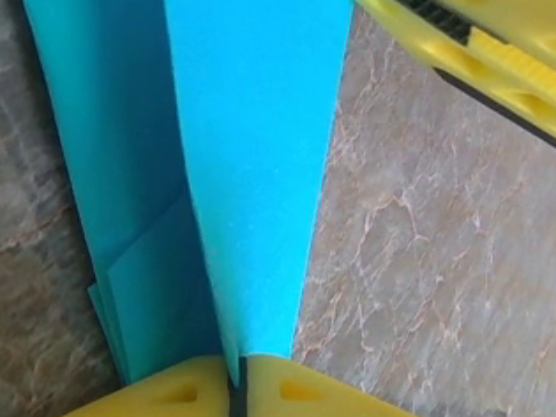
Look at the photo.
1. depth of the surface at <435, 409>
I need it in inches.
Its depth is about 7.3in.
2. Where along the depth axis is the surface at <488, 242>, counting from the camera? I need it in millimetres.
About 199mm.
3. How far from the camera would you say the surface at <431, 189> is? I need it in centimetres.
15.9cm or so.
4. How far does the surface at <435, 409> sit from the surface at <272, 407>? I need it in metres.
Estimated: 0.118m.
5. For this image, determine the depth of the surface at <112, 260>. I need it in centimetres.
7.9cm from the camera.
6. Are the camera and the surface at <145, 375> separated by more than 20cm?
No.
